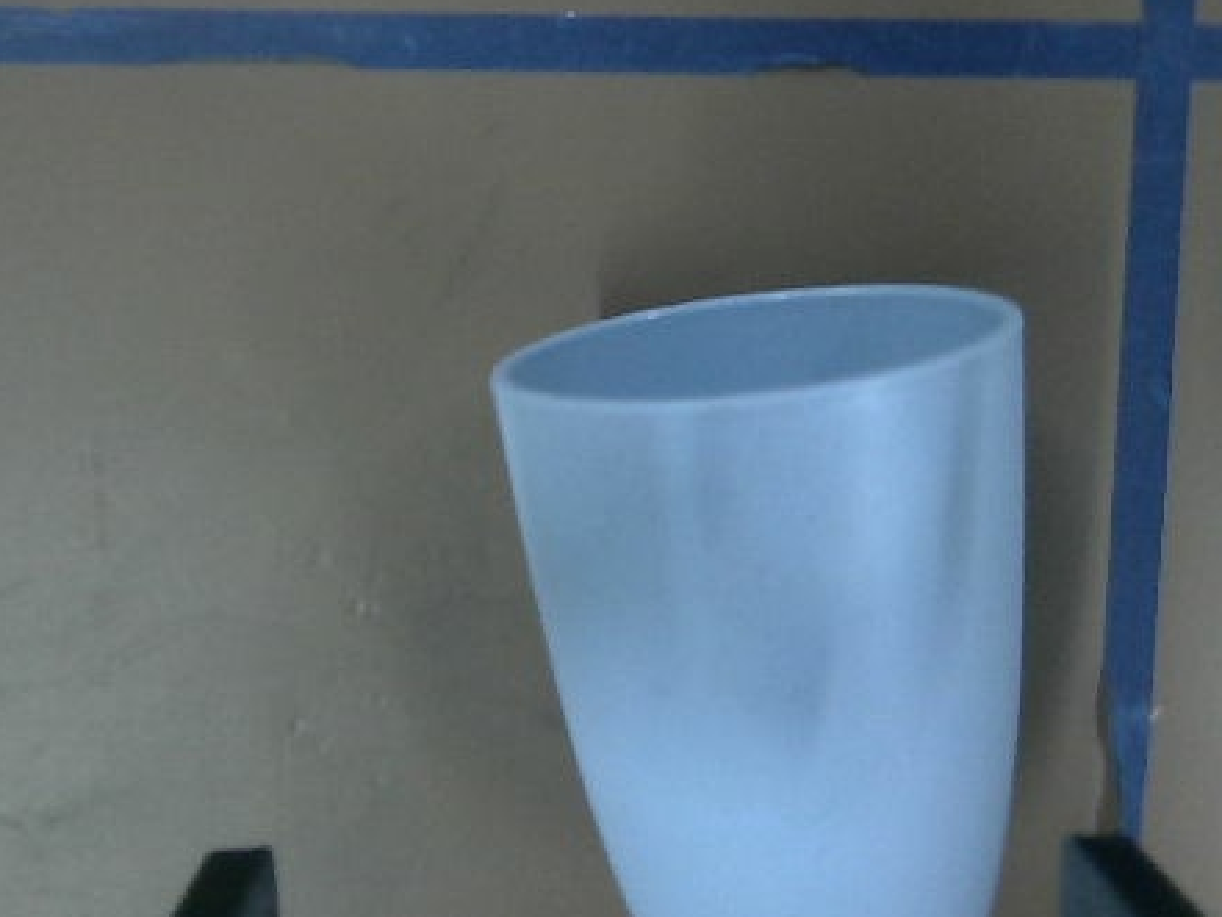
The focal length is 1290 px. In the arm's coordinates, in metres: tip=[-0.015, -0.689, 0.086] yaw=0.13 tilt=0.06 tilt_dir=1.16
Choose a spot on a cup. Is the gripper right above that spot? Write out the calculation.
Cup: at (782, 682)
Going straight down, the gripper lands at: (646, 805)
Error right in the picture ~ 0.018 m
Error up in the picture ~ 0.021 m
Picture right, in the arm's axes = (cos(yaw), sin(yaw)) = (cos(0.13), sin(0.13)) = (0.992, 0.130)
Picture up, in the arm's axes = (-sin(yaw), cos(yaw)) = (-0.130, 0.992)
Move = error right * picture right + error up * picture up = 0.018 * (0.992, 0.130) + 0.021 * (-0.130, 0.992) = (0.015, 0.023) m
Target = tip + move = (-0.015, -0.689) + (0.015, 0.023) = (0.000, -0.666) m
Distance to move = sqrt(0.015**2 + 0.023**2) = 0.027 m
Lined up (within 0.02 m)? 0.027 >= 0.02, so no
